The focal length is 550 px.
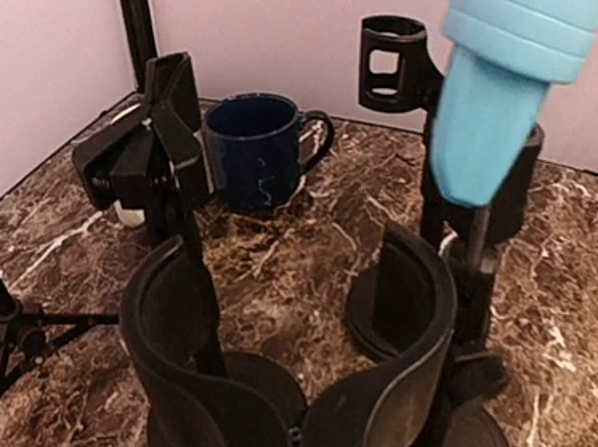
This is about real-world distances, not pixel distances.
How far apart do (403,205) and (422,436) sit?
0.276 m

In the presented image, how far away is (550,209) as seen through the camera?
51.1 cm

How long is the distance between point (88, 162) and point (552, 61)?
0.161 metres

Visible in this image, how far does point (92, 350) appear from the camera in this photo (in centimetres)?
40.3

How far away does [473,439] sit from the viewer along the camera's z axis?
12.17 inches

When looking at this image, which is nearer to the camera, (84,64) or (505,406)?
(505,406)

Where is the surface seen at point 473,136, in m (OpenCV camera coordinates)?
(0.036, -0.018, 0.110)

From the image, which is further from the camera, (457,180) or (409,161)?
(409,161)

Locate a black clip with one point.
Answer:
(512, 186)

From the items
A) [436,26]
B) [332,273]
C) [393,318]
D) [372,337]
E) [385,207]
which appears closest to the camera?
[393,318]

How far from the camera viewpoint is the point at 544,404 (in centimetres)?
34.3

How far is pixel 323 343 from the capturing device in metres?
0.399

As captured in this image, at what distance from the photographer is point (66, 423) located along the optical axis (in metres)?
0.351

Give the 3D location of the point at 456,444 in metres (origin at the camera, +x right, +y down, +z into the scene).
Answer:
(0.097, 0.133, 0.307)

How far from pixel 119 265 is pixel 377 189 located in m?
0.258

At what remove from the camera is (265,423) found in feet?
0.296

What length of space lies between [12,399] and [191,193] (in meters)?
0.285

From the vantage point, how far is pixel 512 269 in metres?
0.449
